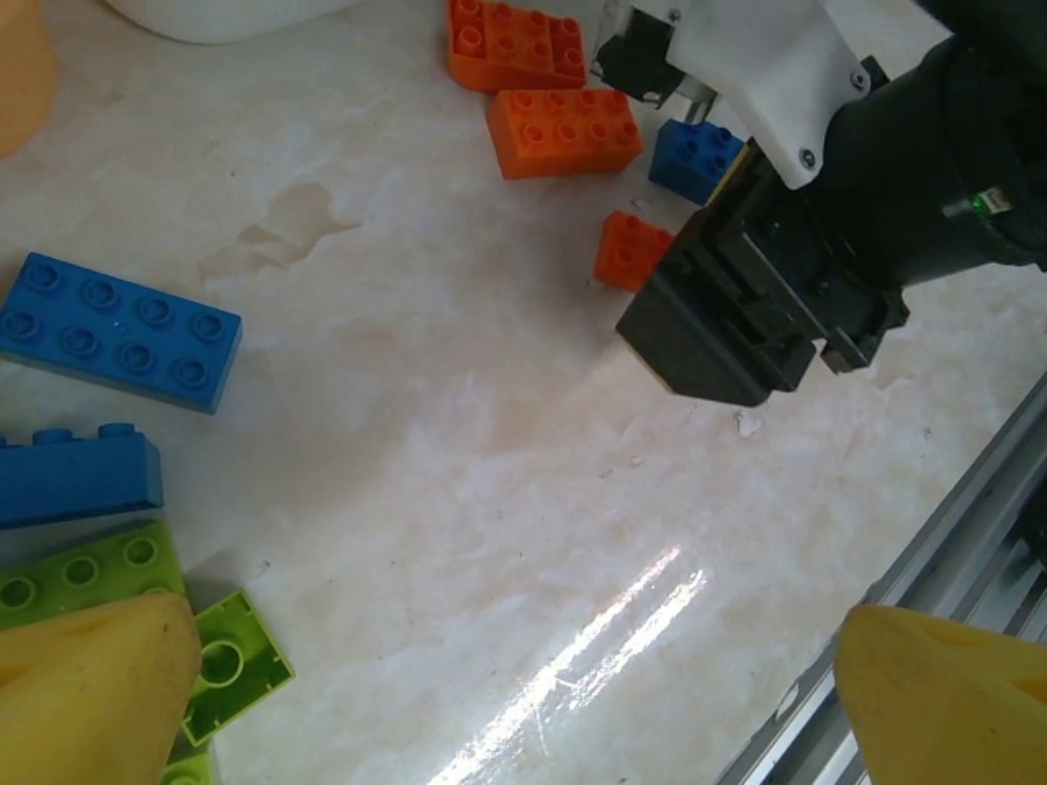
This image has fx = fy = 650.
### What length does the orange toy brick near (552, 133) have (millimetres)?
~66 mm

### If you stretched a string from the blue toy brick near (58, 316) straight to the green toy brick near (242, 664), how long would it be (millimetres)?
~119 mm

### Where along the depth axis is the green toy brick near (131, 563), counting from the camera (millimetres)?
~190 mm

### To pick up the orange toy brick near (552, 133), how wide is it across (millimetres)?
~35 mm

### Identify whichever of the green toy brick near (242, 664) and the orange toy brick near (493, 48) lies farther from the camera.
The orange toy brick

